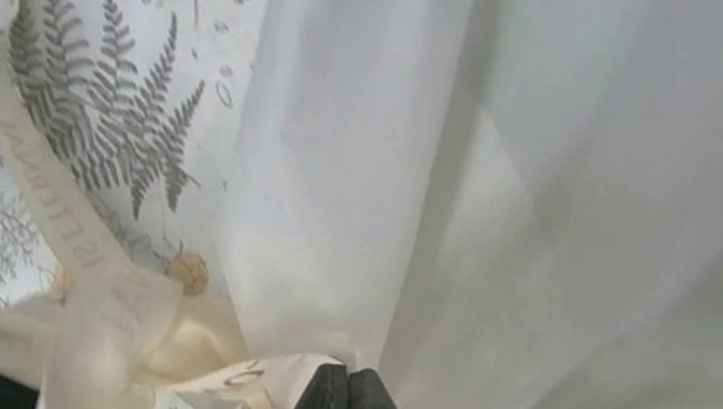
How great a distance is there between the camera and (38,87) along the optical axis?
32.9 centimetres

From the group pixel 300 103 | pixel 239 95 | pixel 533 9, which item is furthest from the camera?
pixel 239 95

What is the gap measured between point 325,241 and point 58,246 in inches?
6.90

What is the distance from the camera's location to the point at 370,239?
0.182 m

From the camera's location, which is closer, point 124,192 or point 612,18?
point 612,18

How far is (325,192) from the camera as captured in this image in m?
0.179

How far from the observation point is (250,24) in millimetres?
278

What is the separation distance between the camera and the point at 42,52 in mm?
327

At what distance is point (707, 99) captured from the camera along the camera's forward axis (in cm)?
17.7

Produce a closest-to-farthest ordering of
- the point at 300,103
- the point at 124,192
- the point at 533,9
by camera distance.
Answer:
the point at 300,103, the point at 533,9, the point at 124,192

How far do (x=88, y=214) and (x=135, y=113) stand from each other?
1.82 inches

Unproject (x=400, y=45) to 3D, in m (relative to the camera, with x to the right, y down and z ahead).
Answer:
(0.008, -0.034, 0.173)

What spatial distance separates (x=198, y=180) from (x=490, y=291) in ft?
0.445

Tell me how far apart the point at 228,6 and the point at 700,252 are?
7.13 inches

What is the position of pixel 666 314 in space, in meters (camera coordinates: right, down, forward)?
(0.074, 0.027, 0.186)

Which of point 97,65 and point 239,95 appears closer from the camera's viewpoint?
point 239,95

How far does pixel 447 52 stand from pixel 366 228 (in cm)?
4.3

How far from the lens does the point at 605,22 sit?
18.9 centimetres

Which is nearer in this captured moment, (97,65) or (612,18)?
(612,18)

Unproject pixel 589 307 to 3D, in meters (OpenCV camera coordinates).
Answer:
(0.056, 0.026, 0.191)

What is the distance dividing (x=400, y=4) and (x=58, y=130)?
8.05 inches

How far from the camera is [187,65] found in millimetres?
292

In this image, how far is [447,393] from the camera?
0.653 feet
